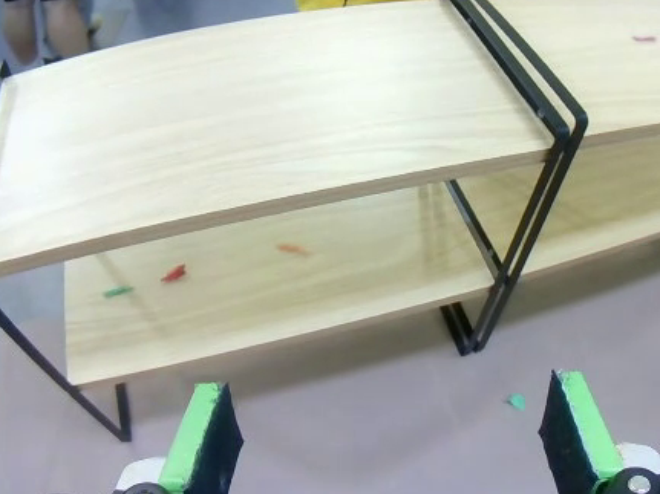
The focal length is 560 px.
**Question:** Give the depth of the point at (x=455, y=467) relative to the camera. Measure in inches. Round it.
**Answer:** around 22 inches

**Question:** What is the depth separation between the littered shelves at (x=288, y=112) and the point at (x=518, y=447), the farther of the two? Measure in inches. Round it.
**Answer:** around 8 inches

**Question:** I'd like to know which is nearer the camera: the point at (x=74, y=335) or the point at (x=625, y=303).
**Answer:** the point at (x=74, y=335)

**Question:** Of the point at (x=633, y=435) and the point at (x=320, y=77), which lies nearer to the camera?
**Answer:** the point at (x=320, y=77)

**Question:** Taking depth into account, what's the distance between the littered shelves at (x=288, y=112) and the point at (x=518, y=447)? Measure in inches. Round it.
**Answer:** around 17 inches

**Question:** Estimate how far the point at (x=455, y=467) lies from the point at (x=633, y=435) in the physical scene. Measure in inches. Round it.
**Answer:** around 9 inches

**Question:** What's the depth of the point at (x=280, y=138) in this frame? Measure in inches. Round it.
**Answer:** around 14 inches

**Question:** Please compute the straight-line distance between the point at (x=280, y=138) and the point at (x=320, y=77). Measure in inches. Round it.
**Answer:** around 3 inches

